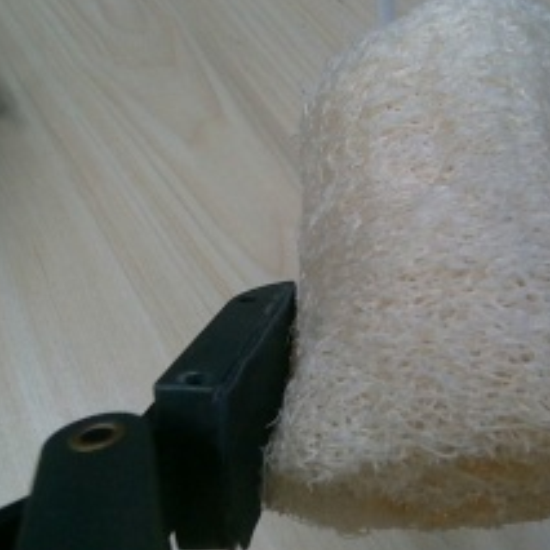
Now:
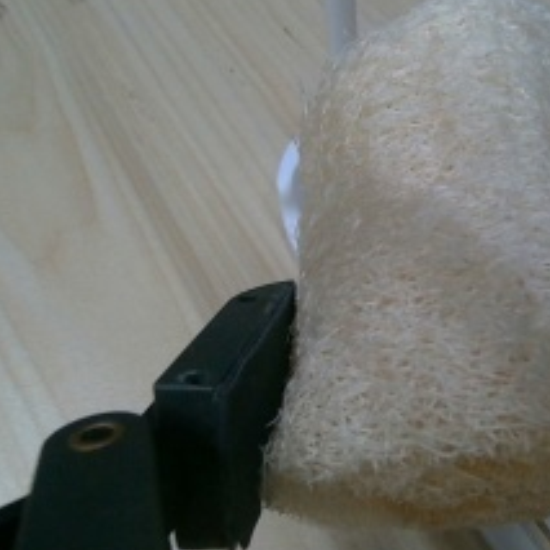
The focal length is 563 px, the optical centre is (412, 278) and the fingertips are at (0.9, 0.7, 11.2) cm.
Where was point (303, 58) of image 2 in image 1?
[352, 17]
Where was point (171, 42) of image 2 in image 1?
[261, 9]
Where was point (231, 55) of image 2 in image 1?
[301, 16]
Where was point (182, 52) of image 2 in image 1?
[268, 15]
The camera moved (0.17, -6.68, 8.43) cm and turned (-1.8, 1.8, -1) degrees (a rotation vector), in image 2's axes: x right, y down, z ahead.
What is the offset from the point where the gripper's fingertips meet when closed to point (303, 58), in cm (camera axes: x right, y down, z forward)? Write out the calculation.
In image 1: (352, 17)
Lens distortion: small
With the camera's turn undone = (352, 17) rotated by (1.8, -1.8, 1) degrees = (338, -7)
Shift in y = -7 - 58 = -65 px
Pixels from centre = -7 - 278 = -285 px
Depth = (focal length * move down - pixels from centre * move ahead) / shift = (563 * (-6.68) - (-285) * 8.43) / (-65) = (-3760.84 - (-2402.55)) / (-65) = -1358.29 / (-65) = 20.9 cm
Right of the camera = (x - centre x) * depth / focal length = (303 - 412) * 20.9 / 563 = -4.0 cm
Down from the camera = (y - centre y) * depth / focal length = (58 - 278) * 20.9 / 563 = -8.2 cm
Offset = (right, down, depth) - fingertips = (-4.0, -8.2, 20.9) - (0.9, 0.7, 11.2) = (-4.9, -8.9, 9.7) cm
Between the fingers? no
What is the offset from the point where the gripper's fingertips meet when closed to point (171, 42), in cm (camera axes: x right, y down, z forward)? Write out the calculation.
In image 1: (261, 9)
Lens distortion: small
With the camera's turn undone = (261, 9) rotated by (1.8, -1.8, 1) degrees = (244, -18)
Shift in x = 244 - 171 = 73 px
Pixels from centre = 244 - 412 = -168 px
Depth = (focal length * move right - pixels from centre * move ahead) / shift = (563 * 0.17 - (-168) * 8.43) / 73 = (95.71 - (-1416.24)) / 73 = 1511.95 / 73 = 20.7 cm
Right of the camera = (x - centre x) * depth / focal length = (171 - 412) * 20.7 / 563 = -8.9 cm
Down from the camera = (y - centre y) * depth / focal length = (42 - 278) * 20.7 / 563 = -8.7 cm
Offset = (right, down, depth) - fingertips = (-8.9, -8.7, 20.7) - (0.9, 0.7, 11.2) = (-9.8, -9.4, 9.5) cm
Between the fingers? no
